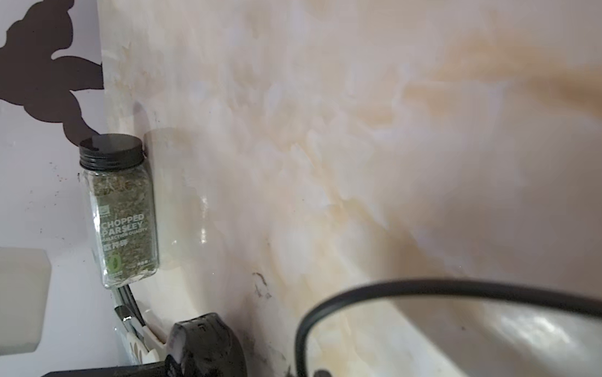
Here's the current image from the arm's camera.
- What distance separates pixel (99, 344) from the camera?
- 0.610 m.
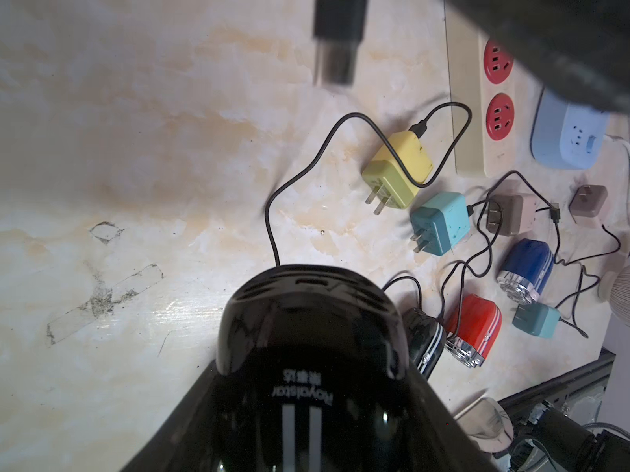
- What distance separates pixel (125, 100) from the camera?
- 0.140 m.
